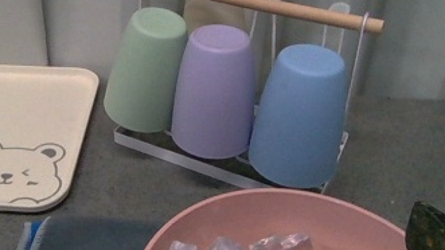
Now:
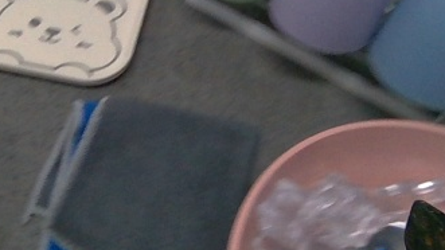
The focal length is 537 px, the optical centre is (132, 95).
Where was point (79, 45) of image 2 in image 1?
[29, 183]
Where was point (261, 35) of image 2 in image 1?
[174, 158]
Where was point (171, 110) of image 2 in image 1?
[103, 220]
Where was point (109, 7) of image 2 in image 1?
[52, 153]
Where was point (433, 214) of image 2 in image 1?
on the gripper
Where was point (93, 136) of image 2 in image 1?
[40, 245]
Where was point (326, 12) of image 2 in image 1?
[207, 128]
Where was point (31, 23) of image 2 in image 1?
out of view
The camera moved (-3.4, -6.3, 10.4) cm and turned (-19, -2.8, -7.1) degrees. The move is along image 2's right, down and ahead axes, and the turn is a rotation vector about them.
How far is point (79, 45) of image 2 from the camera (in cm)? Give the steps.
Match in image 1: (29, 183)
Lens distortion: small
Corrected for the turn = (29, 183) rotated by (19, 2.8, 7.1) degrees = (57, -8)
Shift in y = -8 - 45 = -53 px
Pixels from centre = -8 - 95 = -103 px
Depth = (focal length * move down - pixels from centre * move ahead) / shift = (537 * (-6.3) - (-103) * 10.4) / (-53) = (-3383.1 - (-1071.2)) / (-53) = -2311.9 / (-53) = 43.6 cm
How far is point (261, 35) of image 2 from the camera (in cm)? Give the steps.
Match in image 1: (174, 158)
Lens distortion: small
Corrected for the turn = (174, 158) rotated by (19, 2.8, 7.1) degrees = (204, -15)
Shift in x = 204 - 261 = -57 px
Pixels from centre = 204 - 132 = 72 px
Depth = (focal length * move right - pixels from centre * move ahead) / shift = (537 * (-3.4) - 72 * 10.4) / (-57) = (-1825.8 - 748.8) / (-57) = -2574.6 / (-57) = 45.2 cm
